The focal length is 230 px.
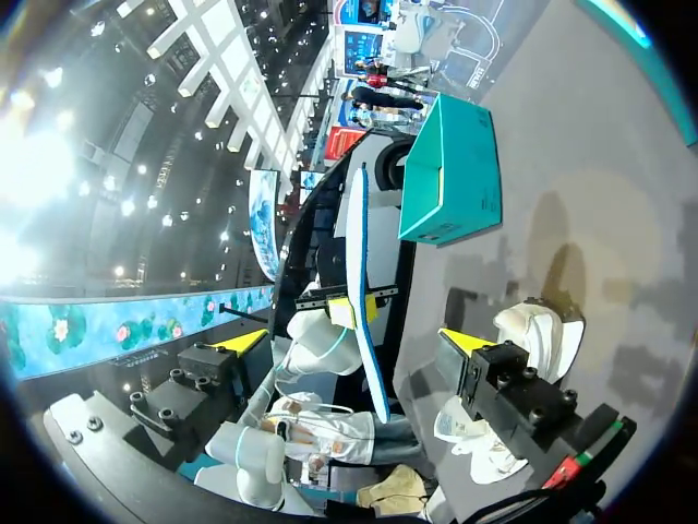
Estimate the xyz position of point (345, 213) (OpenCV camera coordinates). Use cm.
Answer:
(-10.8, -45.6, 272.6)

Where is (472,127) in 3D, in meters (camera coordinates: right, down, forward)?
(0.265, -0.278, 0.414)

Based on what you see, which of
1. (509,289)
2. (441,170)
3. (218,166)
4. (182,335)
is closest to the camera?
(509,289)

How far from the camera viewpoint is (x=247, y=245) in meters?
7.18

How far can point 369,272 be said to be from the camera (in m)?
2.71

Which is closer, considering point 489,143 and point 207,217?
point 489,143

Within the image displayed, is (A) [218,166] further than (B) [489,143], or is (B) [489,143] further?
(A) [218,166]

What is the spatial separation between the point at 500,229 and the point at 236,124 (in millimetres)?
7723

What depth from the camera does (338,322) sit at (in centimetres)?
22.6

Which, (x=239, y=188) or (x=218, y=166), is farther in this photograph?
(x=239, y=188)

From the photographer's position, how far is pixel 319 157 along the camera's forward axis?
7.21m

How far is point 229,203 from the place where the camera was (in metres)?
6.27

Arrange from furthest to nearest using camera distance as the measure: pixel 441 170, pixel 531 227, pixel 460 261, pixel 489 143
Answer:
pixel 441 170
pixel 460 261
pixel 489 143
pixel 531 227

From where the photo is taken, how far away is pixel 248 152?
21.466 ft

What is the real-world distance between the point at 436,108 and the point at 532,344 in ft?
1.79

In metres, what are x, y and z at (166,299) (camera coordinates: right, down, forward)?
(-4.800, 1.223, 4.385)

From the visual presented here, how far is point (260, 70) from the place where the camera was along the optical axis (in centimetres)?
561.3

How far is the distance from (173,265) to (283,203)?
383.6 centimetres

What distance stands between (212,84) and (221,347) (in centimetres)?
760.5

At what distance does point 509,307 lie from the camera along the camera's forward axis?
33.0 centimetres

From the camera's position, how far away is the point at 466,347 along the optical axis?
83 mm

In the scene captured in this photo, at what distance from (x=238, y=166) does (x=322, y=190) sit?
16.898ft

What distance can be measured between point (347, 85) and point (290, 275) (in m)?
7.20
